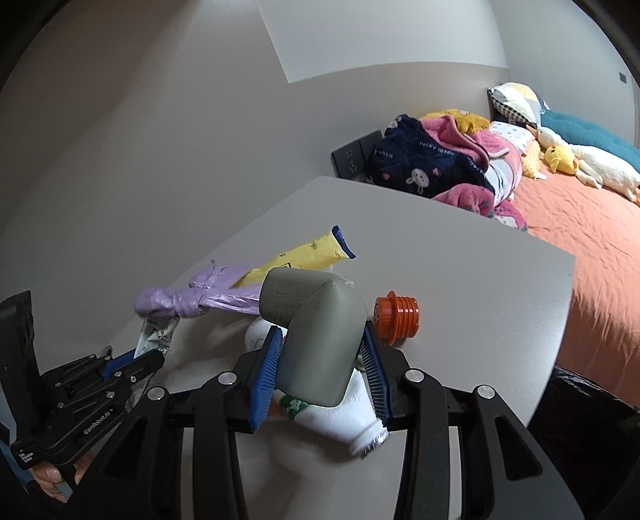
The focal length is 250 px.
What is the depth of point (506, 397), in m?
0.130
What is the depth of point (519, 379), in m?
0.134
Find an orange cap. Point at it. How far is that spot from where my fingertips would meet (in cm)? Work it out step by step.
Where the fingertips would meet: at (323, 337), depth ≈ 12.9 cm
Orange cap: at (396, 315), depth ≈ 17.9 cm
Ahead = object depth - fingertip depth = 17.9 - 12.9 = 5.0 cm
Right of the fingertips ≈ 5.6 cm
Down from the fingertips ≈ -0.2 cm
Straight-line distance = √(ahead² + right² + down²) = √(5.0² + 5.6² + (-0.2)²) = 7.5 cm
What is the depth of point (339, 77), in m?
0.417
